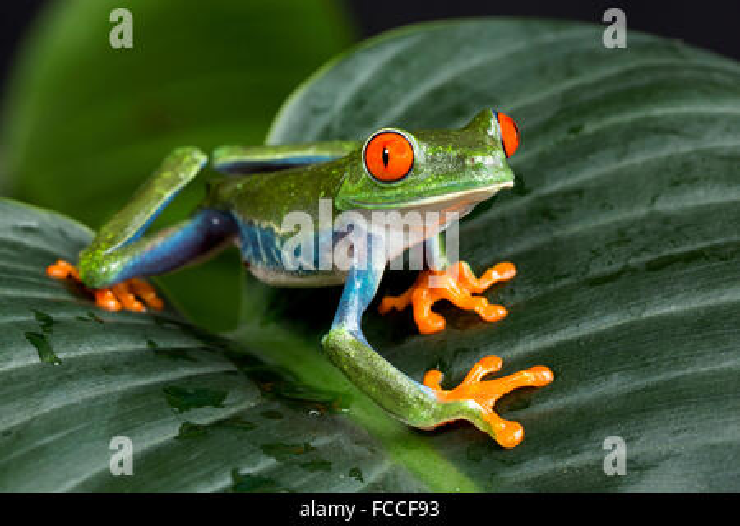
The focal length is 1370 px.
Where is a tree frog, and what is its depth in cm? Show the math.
Location: (367, 253)
Opposite edges: (115, 214), (510, 278)
Size in the image = √((510 − 115)² + (278 − 214)²) = 400 px
Actual size ≈ 4.8 cm
Depth = focal length × actual size / size in the image = 1370 × 4.8 / 400 = 16.4 cm
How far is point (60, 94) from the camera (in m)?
0.240
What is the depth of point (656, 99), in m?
0.176
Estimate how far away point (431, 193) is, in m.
0.154
